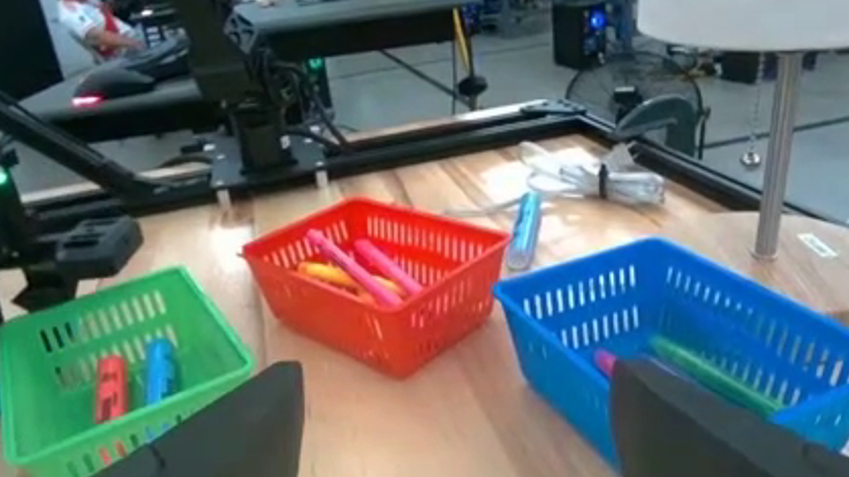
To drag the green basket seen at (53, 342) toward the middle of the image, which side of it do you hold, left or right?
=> right
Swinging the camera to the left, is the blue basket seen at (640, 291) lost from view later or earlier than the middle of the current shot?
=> earlier
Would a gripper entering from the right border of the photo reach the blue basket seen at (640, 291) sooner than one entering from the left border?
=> yes
